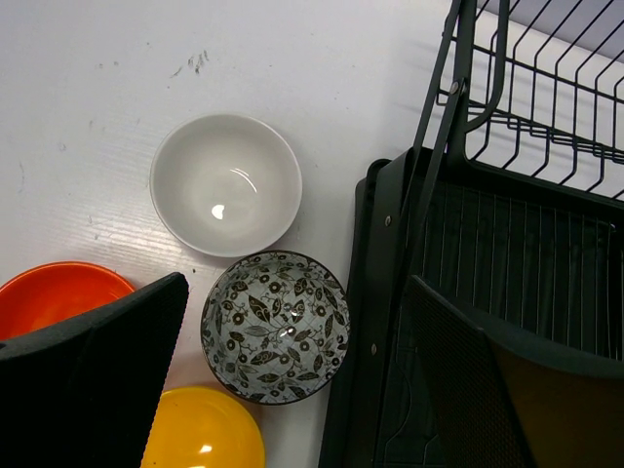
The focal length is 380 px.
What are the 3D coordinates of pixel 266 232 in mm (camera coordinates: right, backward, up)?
(-37, -322, 3)

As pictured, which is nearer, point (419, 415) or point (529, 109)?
point (419, 415)

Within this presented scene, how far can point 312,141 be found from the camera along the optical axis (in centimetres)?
37.9

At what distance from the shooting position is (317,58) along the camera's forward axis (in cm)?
39.2

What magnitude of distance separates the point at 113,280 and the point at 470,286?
0.31 metres

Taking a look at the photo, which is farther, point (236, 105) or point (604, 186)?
point (604, 186)

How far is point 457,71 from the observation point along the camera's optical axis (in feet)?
0.80

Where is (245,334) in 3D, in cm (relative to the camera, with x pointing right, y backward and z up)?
(-5.6, -32.7, -8.4)

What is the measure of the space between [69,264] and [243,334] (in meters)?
0.14

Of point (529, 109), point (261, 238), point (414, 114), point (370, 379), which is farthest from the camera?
point (529, 109)

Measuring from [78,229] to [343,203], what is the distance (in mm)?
237

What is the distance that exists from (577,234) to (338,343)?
0.29 meters

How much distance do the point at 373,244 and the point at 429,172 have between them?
7.9cm

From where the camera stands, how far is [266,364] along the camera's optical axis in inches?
12.71

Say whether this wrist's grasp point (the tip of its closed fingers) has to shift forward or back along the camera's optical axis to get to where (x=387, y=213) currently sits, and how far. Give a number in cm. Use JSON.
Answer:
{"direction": "forward", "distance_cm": 14.7}

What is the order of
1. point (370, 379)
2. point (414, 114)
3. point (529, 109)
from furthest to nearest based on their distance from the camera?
point (529, 109)
point (414, 114)
point (370, 379)

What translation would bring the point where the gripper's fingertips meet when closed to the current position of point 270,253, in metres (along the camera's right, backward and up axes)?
(-0.025, -0.148, 0.005)

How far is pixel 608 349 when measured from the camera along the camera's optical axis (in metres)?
0.39

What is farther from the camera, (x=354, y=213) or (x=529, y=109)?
(x=529, y=109)

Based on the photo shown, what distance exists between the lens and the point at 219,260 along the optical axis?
34.2 centimetres

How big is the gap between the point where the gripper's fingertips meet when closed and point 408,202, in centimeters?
15.5

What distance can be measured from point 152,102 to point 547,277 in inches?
16.73

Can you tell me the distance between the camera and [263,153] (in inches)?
13.16

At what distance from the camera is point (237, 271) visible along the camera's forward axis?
298 millimetres

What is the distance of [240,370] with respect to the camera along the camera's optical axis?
30.5 cm

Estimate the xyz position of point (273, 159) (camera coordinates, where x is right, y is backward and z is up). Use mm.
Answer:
(-32, -330, 67)

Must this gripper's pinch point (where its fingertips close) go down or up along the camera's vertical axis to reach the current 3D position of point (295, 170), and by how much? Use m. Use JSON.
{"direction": "up", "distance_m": 0.072}
